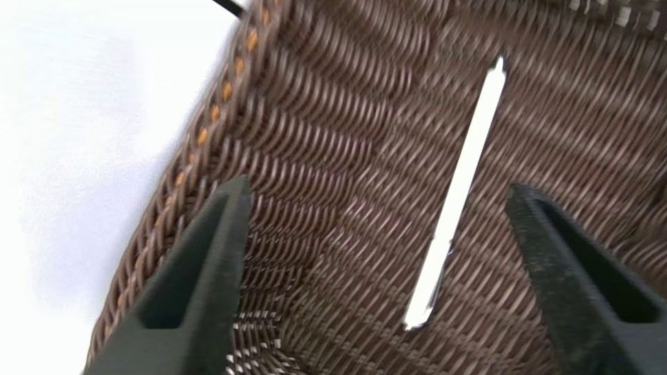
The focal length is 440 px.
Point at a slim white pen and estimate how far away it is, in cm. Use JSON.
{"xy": [456, 192], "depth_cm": 21.9}
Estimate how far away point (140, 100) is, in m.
0.162
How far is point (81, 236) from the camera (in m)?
0.175
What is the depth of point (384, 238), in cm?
24.3
